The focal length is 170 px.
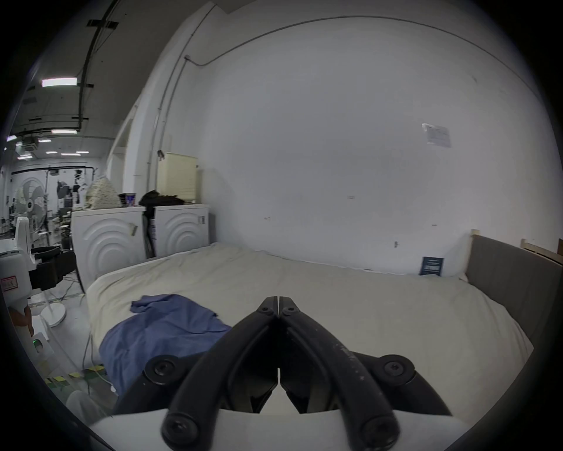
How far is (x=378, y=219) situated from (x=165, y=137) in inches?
98.39

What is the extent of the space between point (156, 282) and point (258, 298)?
49.4 centimetres

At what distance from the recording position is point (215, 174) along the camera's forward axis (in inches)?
62.34

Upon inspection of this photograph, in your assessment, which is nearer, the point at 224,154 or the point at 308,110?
the point at 308,110

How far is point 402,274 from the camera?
876 millimetres

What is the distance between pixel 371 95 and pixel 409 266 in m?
1.25

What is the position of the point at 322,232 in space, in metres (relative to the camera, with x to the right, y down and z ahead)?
(0.290, 0.045, 1.154)

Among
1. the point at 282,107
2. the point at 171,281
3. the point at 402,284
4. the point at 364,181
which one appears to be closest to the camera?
the point at 171,281

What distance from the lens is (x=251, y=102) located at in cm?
130.4

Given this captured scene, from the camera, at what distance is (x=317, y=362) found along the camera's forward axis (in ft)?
0.16

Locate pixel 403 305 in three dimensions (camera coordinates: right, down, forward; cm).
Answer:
(50.3, 32.9, 51.9)

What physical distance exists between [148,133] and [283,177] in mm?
1823

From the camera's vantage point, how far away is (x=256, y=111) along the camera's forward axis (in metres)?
1.29

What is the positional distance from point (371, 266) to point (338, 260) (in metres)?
0.24

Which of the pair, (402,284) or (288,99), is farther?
(288,99)

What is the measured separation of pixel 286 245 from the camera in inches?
50.78

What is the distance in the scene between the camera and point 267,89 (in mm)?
1218

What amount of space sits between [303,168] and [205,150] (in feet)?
3.95

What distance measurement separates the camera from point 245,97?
1333 mm

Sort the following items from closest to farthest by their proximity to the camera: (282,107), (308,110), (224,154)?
1. (308,110)
2. (282,107)
3. (224,154)

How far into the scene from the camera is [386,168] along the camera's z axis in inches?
36.09

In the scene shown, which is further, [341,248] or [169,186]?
[169,186]

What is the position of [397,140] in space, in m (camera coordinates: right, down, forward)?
(0.782, -0.576, 0.850)
